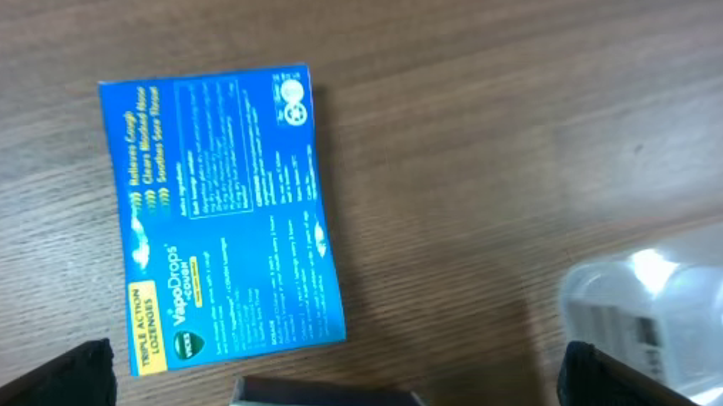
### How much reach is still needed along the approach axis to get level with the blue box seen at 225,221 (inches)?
I'd say 3.4 inches.

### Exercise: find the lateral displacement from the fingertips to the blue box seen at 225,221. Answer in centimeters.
Probably 4.4 centimeters left.

